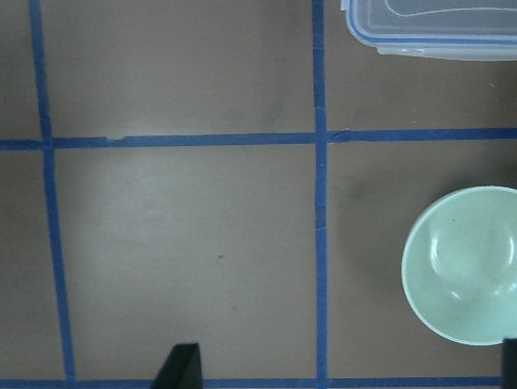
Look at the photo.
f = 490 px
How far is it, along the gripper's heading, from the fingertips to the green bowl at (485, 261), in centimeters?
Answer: 28.6 centimeters.
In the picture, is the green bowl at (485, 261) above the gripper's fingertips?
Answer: Yes.
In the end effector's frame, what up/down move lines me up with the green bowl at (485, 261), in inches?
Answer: 2.1 inches down.
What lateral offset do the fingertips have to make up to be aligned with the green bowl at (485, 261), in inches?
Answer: 5.7 inches to the right.
